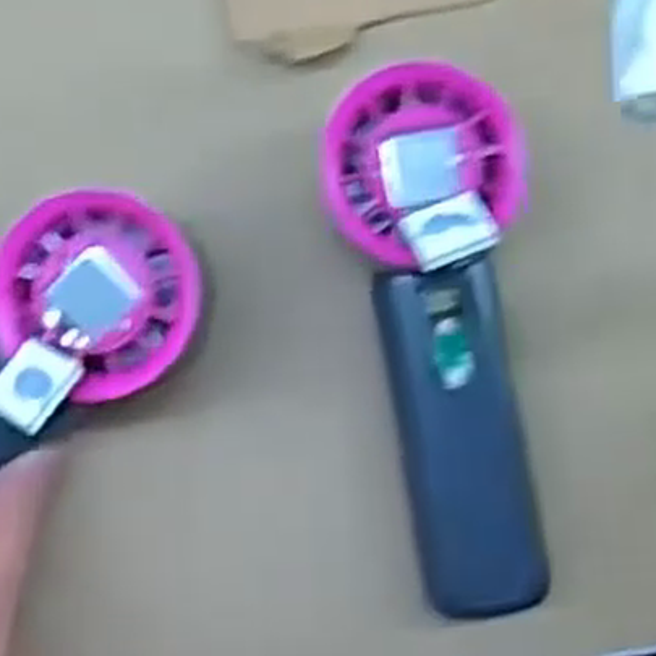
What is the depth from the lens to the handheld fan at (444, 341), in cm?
36.8
